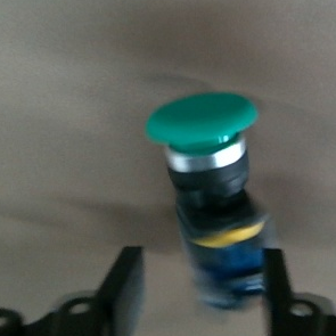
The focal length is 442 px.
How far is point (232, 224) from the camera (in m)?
0.15
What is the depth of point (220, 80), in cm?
17.2
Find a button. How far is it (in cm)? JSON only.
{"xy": [205, 182], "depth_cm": 15.0}
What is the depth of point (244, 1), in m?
0.16
